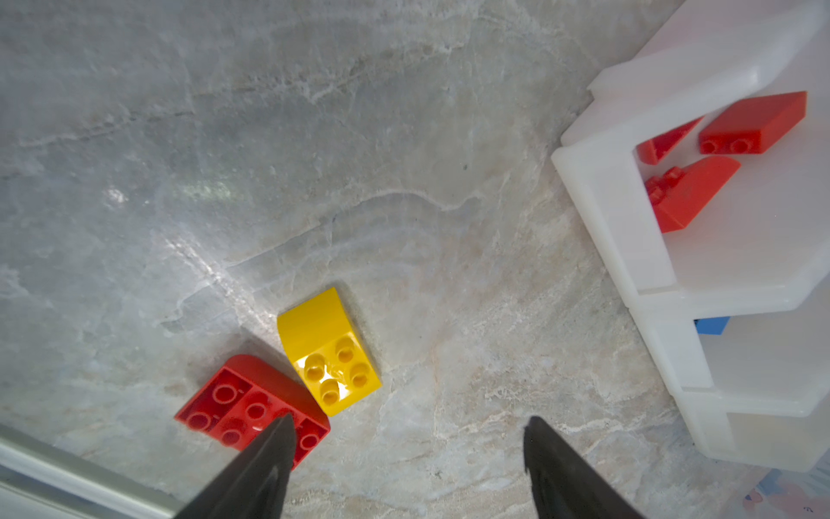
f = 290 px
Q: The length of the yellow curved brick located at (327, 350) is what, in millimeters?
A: About 58 mm.
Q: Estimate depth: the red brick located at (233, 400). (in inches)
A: About 5.3 in.
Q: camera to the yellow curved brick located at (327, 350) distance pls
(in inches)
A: About 5.6 in.
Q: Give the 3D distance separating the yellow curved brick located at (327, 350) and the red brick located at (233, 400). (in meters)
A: About 0.047 m.
